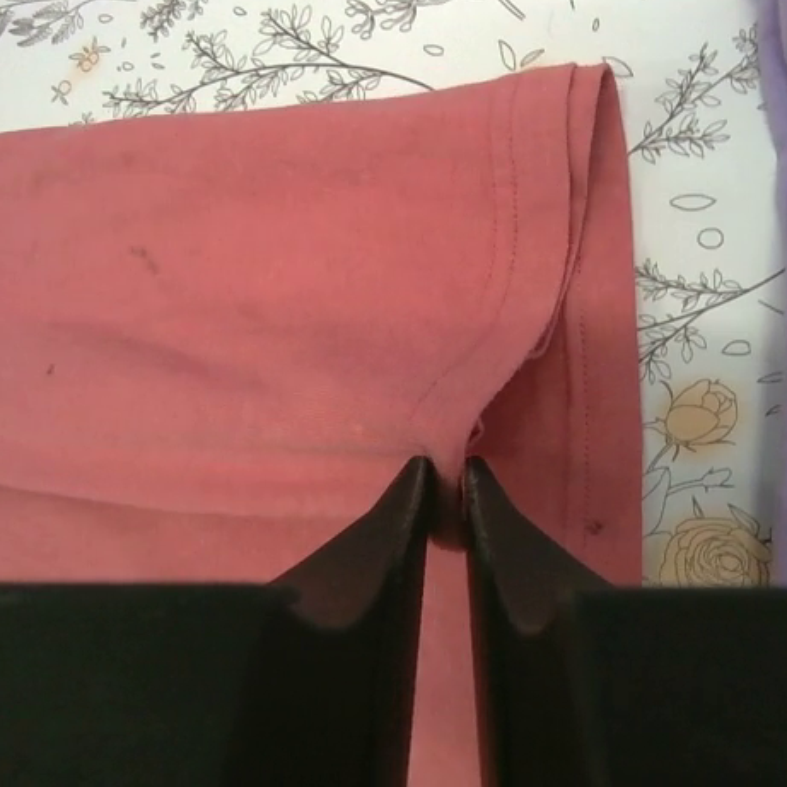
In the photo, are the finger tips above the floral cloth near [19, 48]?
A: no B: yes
A

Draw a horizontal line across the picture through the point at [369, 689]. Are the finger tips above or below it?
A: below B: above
B

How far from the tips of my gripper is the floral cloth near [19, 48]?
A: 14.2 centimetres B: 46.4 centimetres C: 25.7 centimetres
C

